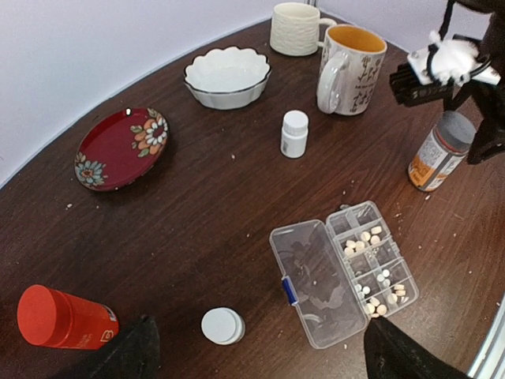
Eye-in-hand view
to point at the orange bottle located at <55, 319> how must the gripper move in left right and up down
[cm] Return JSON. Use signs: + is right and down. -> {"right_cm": -16.0, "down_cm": 6.1}
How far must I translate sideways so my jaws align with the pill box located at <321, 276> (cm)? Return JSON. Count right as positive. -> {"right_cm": 6.4}
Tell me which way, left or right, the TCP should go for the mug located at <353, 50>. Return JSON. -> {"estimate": "right"}
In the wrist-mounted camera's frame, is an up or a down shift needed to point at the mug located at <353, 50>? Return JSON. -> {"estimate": "up"}
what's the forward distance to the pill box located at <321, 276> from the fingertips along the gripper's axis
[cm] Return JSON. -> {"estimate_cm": 15.0}
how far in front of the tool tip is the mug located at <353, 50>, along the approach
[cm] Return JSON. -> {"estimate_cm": 27.2}
